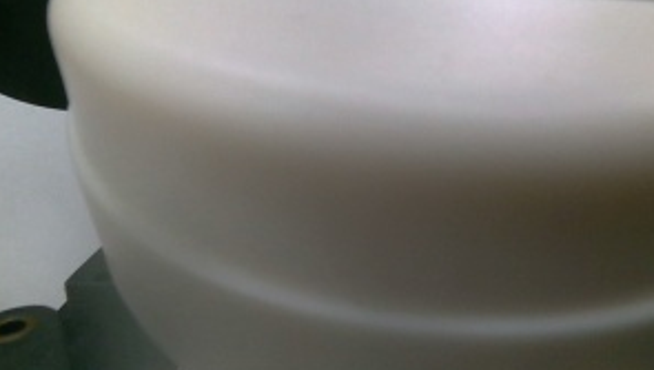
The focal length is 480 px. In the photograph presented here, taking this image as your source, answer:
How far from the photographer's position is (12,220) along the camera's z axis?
18.5 centimetres

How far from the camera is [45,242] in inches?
6.93

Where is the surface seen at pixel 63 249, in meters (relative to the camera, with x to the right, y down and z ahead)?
(-0.094, 0.023, 0.173)

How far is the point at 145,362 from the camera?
7.2 centimetres

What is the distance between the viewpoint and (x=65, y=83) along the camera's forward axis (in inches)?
2.30

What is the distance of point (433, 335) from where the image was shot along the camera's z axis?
0.178 feet

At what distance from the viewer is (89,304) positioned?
0.071 m

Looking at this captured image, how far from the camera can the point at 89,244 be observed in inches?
6.87

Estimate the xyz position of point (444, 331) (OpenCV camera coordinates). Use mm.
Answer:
(13, 17, 54)

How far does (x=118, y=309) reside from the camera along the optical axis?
0.072 m

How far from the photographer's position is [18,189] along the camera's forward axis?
0.200 m
